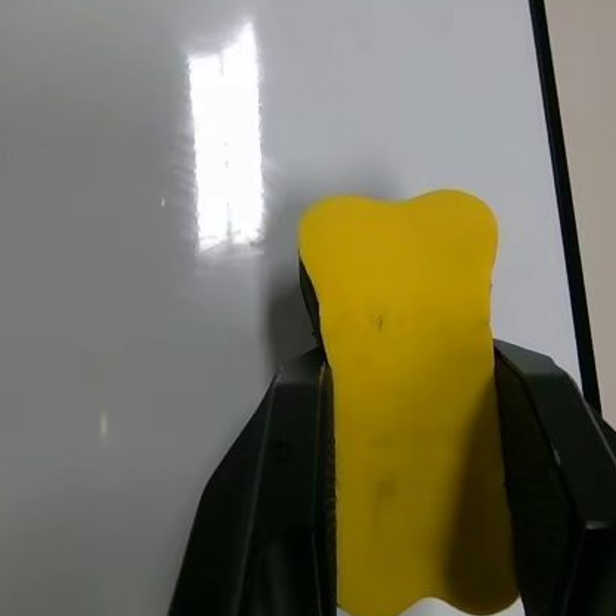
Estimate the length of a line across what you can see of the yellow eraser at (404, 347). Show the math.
Real span ≈ 6.0 cm
Opposite edges: (396, 201), (420, 601)
Span in the image = sqrt((420 - 396)^2 + (601 - 201)^2) = 401 px
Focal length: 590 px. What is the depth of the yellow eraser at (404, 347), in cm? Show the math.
Distance from the camera = focal length * real span / span in the image = 590 * 6.0 / 401 = 8.8 cm
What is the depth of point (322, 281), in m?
0.091
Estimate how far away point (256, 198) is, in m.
0.125
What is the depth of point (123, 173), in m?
0.117
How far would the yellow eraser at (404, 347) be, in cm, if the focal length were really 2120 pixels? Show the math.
Distance from the camera = focal length * real span / span in the image = 2120 * 6.0 / 401 = 31.7 cm
